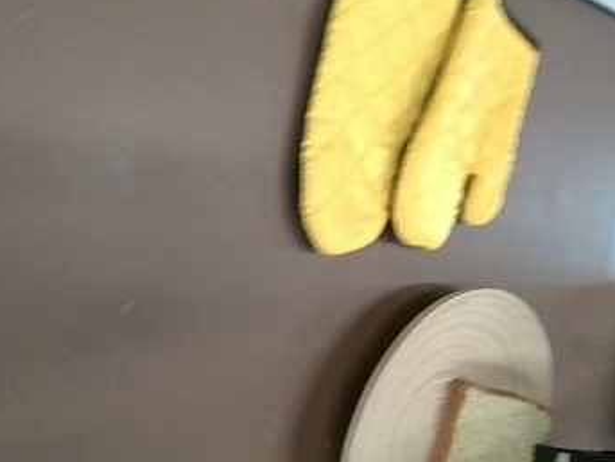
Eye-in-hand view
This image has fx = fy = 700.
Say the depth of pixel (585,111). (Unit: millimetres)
782 millimetres.
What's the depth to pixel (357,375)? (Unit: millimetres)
593 millimetres.
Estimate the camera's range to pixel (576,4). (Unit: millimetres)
741 millimetres.
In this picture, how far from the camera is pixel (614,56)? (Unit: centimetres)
80.7 centimetres.
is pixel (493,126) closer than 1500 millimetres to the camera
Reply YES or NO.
YES.
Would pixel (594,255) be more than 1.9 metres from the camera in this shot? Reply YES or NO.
NO.
